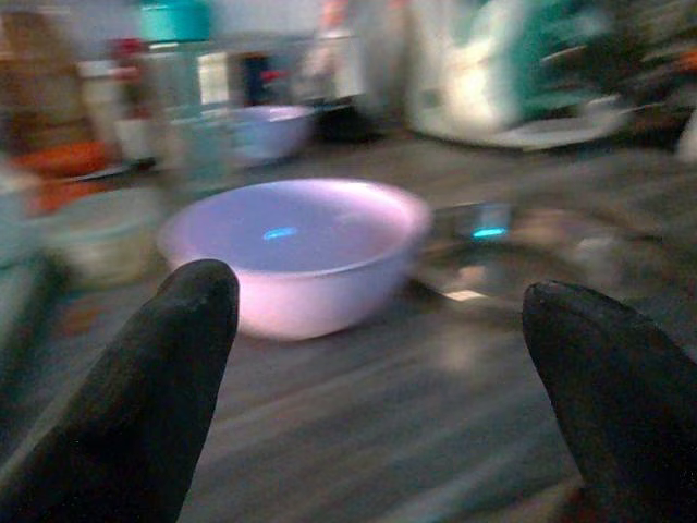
What's the z-distance of pixel (329, 19) from the camera?
Answer: 72.6 cm.
What is the direct line distance between pixel (630, 325) and pixel (20, 349)?
Answer: 28.5 cm.
depth of pixel (301, 286)
Answer: 20.6 cm.
